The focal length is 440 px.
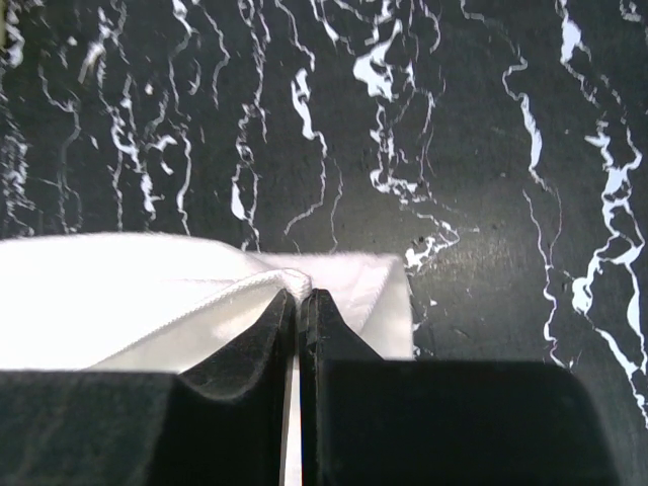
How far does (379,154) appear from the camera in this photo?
0.293 metres

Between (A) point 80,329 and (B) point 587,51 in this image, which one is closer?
(B) point 587,51

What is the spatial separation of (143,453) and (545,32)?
0.332 metres

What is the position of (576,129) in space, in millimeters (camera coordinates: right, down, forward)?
(156, -70, 270)

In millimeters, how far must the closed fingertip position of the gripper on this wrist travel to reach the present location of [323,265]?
135

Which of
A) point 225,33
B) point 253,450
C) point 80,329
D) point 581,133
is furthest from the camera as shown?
point 225,33

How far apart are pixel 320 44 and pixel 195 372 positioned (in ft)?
0.951

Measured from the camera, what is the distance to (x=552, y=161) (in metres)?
0.270

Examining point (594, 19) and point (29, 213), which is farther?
point (29, 213)

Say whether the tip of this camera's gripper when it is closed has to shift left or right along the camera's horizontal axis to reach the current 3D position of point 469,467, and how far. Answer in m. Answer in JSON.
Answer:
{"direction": "right", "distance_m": 0.018}

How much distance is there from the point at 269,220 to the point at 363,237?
0.217ft

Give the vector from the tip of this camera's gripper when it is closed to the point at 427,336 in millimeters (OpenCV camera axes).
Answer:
(72, 39, 119)

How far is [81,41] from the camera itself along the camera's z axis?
14.21 inches

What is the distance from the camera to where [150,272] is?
296mm

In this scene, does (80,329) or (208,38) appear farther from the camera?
(208,38)

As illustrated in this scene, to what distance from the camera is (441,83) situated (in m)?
0.292

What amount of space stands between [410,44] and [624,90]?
0.136m

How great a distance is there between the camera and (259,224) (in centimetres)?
30.3

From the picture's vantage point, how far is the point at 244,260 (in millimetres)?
288

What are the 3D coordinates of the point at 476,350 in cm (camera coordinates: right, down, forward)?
(9.1, 6.5, 26.1)

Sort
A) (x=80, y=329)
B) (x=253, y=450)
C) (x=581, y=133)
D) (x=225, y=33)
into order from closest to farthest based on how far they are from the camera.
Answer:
(x=253, y=450), (x=581, y=133), (x=80, y=329), (x=225, y=33)

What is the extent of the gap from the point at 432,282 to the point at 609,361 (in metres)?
0.107

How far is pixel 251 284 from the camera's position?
27.5cm

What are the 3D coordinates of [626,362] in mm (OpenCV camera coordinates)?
(170, 68, 244)

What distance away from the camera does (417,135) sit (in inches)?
11.41

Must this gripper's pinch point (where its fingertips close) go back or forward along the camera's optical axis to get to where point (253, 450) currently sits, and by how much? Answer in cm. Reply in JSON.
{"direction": "back", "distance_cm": 8.4}

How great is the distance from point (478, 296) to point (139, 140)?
26.8cm
